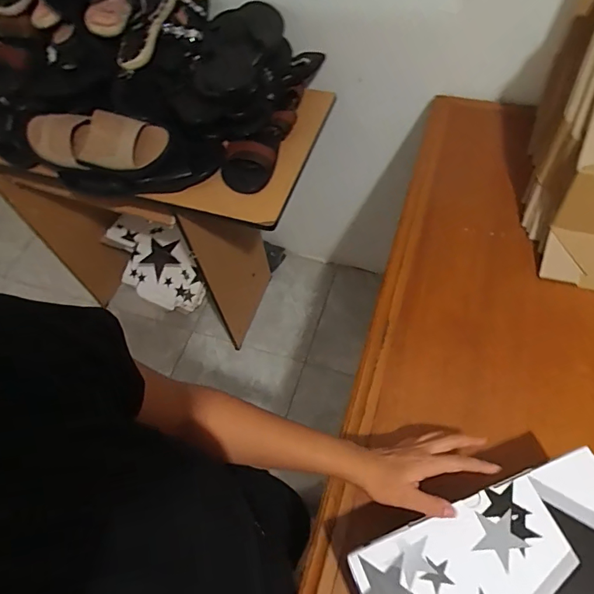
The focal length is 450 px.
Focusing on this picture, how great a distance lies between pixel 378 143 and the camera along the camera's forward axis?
6.210ft

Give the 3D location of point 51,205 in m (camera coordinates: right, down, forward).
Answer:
(-0.723, -0.271, 1.333)

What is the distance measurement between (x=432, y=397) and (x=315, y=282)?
41.29 inches

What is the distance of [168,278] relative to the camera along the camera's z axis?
1.392 metres

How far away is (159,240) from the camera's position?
144.8 cm

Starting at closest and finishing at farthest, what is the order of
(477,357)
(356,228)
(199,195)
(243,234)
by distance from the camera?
(477,357) → (199,195) → (243,234) → (356,228)

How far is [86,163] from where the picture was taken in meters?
0.860

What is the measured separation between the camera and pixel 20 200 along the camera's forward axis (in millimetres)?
1245

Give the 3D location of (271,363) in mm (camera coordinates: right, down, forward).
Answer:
(-84, 221, 1495)

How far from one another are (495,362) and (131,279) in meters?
1.139

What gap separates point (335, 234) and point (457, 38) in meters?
0.762

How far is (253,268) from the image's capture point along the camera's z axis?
143.9 cm

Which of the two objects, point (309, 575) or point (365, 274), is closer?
point (309, 575)

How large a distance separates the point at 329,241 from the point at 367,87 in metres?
0.571

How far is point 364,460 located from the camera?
1.544ft

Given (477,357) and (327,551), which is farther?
(477,357)

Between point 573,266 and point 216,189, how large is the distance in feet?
2.108

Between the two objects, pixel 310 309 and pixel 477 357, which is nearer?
pixel 477 357

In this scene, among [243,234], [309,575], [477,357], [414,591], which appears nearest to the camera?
[414,591]

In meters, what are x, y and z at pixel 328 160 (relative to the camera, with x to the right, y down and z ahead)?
(0.132, -0.567, 1.875)

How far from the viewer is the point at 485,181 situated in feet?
2.599

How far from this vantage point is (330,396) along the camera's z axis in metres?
1.436

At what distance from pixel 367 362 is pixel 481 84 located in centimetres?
140.8
